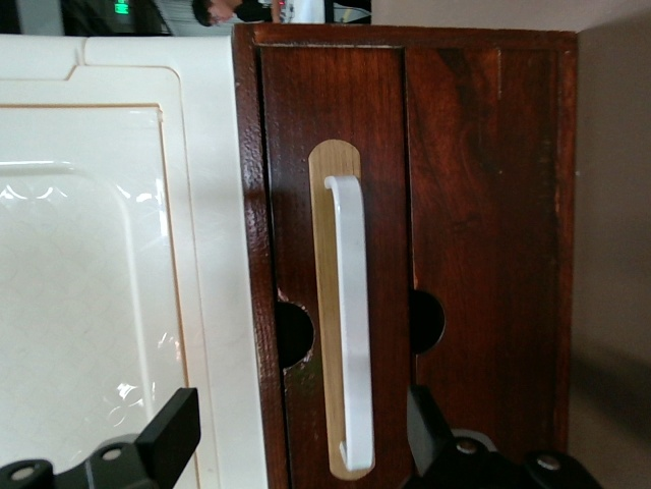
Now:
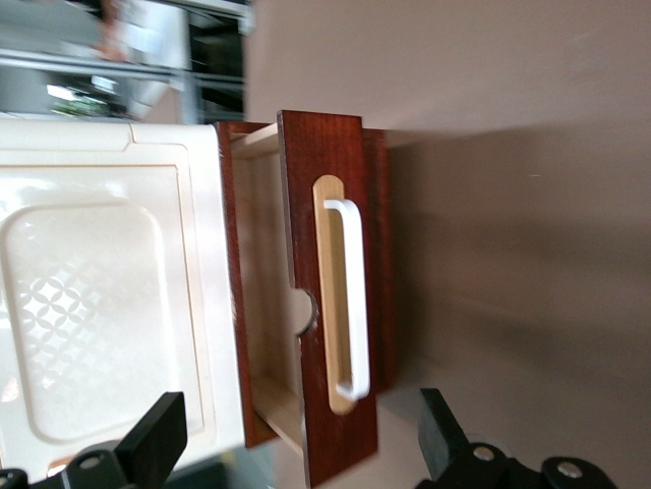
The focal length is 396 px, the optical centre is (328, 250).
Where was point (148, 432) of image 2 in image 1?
on the gripper
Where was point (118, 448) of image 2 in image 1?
on the gripper
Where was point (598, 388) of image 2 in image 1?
out of view
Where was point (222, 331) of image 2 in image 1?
[240, 394]
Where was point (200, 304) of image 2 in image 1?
[203, 346]
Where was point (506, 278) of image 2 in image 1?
out of view
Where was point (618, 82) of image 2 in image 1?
out of view
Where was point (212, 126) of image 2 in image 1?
[223, 34]
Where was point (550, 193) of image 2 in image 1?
out of view
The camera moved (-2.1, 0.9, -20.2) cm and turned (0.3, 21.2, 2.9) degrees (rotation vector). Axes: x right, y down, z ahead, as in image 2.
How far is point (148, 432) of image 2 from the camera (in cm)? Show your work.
Same point in image 1: it moves with the camera, so can't triangulate
Estimated depth: about 11.5 cm
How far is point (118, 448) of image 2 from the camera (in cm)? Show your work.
Same point in image 1: it moves with the camera, so can't triangulate
Estimated depth: about 11.2 cm
